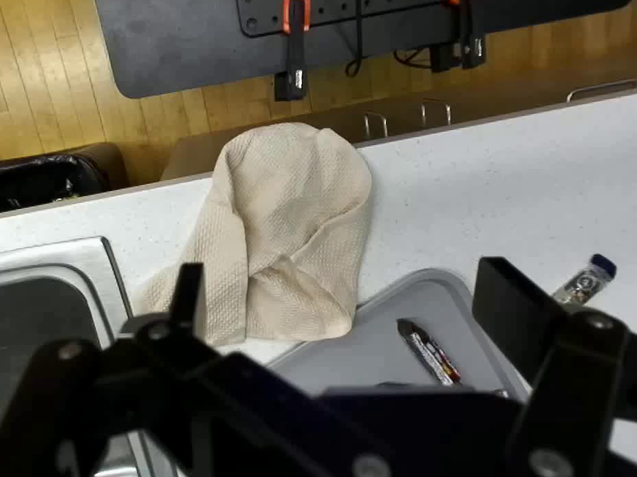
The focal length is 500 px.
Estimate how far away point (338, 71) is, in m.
1.386
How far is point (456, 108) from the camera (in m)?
1.123
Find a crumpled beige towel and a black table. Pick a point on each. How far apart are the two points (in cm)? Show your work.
Crumpled beige towel: at (296, 236), depth: about 58.6 cm
Black table: at (186, 44), depth: about 55.1 cm
Offset in the image plane: about 24.7 cm
Depth offset = 58.6 - 55.1 = 3.5 cm
Straight-line distance = sqrt(offset in the image plane^2 + depth offset^2) = sqrt(24.7^2 + 3.5^2) = 24.9 cm
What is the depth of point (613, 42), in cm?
143.3
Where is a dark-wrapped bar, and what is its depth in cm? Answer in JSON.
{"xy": [428, 351], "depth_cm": 65.4}
